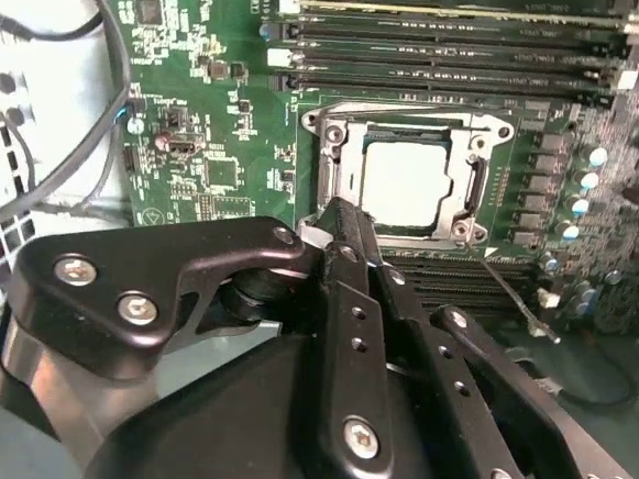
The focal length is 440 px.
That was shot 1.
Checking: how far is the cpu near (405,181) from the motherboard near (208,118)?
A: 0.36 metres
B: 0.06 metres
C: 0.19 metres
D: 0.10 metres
D: 0.10 metres
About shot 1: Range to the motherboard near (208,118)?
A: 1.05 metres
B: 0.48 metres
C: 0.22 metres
C: 0.22 metres
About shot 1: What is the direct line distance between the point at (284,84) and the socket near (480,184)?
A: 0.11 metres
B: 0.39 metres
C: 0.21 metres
A: 0.11 metres
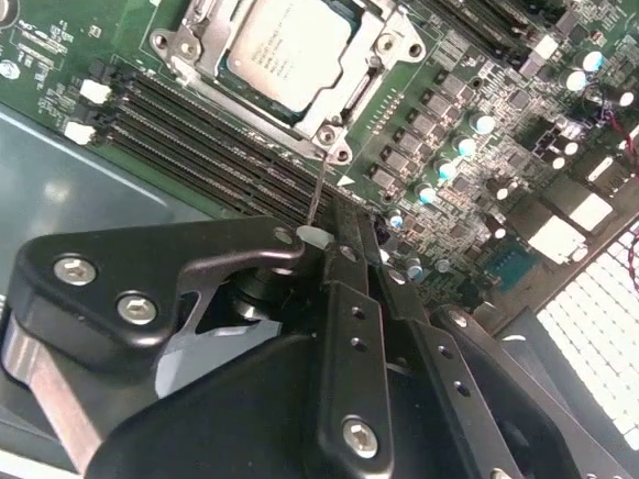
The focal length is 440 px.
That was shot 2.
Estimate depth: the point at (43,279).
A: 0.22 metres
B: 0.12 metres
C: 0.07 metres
C: 0.07 metres
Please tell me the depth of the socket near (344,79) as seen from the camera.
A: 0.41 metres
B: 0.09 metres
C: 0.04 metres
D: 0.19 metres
D: 0.19 metres
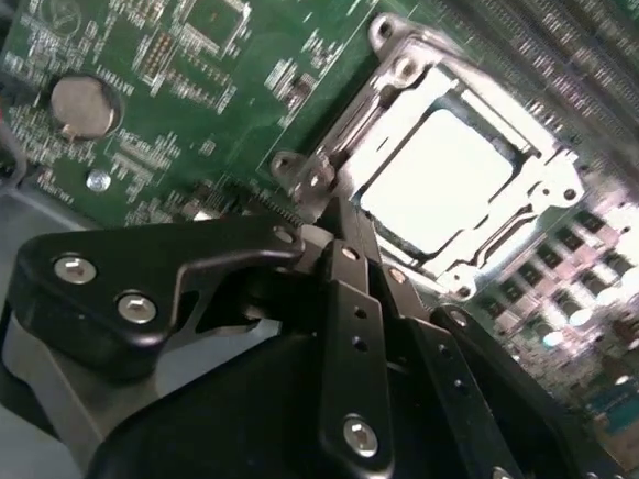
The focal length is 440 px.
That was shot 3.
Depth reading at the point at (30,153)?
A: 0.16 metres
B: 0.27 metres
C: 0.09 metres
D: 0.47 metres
A: 0.16 metres
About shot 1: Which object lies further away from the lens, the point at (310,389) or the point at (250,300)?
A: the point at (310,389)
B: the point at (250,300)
B: the point at (250,300)
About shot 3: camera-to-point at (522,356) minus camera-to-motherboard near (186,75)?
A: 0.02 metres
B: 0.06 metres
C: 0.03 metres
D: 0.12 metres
B: 0.06 metres
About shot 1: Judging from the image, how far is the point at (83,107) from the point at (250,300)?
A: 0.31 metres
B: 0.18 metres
B: 0.18 metres
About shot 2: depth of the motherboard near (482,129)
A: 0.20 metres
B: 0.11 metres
A: 0.20 metres
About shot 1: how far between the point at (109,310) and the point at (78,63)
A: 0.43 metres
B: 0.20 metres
B: 0.20 metres
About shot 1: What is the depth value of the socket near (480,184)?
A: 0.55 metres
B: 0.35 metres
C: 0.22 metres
C: 0.22 metres
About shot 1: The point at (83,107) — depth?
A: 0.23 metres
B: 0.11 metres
A: 0.23 metres
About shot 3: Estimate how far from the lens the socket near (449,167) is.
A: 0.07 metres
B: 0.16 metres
B: 0.16 metres
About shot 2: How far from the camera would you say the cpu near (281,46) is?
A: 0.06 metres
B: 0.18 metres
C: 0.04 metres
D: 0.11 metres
B: 0.18 metres
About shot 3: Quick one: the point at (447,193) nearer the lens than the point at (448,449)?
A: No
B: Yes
A: No
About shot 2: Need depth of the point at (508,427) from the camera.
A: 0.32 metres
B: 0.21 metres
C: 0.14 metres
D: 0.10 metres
D: 0.10 metres
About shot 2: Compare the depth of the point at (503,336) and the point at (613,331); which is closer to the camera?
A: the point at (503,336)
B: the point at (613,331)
B: the point at (613,331)
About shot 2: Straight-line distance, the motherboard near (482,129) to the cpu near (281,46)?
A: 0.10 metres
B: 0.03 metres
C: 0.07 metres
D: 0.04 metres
A: 0.10 metres
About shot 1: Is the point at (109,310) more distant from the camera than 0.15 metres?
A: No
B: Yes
A: No
